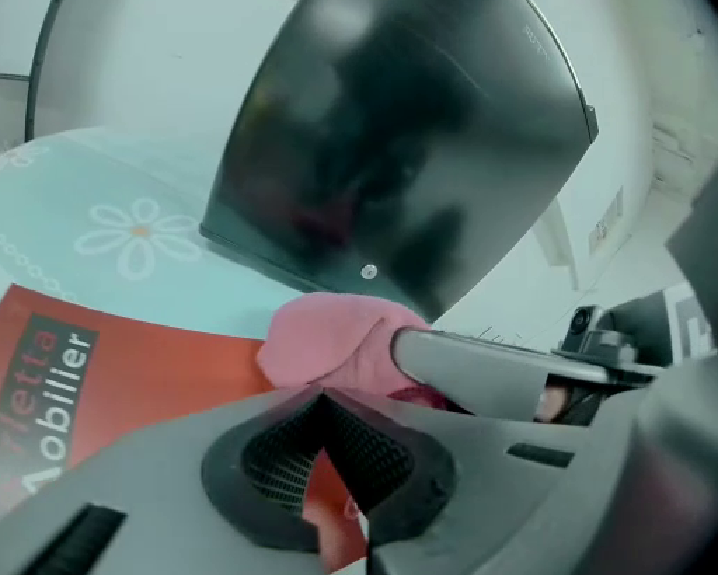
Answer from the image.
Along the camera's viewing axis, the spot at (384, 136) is 0.171 metres out.
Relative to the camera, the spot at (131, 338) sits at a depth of 0.084 metres.
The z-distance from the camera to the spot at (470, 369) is 0.085 metres.
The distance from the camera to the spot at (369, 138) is 0.170 metres.
